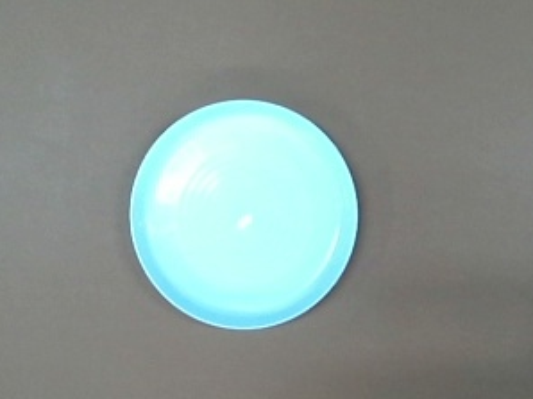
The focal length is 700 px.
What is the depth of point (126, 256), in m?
0.587
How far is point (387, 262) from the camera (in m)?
0.586
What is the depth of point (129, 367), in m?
0.597
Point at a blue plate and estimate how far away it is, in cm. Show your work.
Pixel: (244, 195)
Opposite edges: (244, 101), (244, 328)
Span in pixels = 328 - 101 = 227 px
Physical span ≈ 18.5 cm
Depth = focal length * physical span / span in pixels = 700 * 18.5 / 227 = 57.0 cm
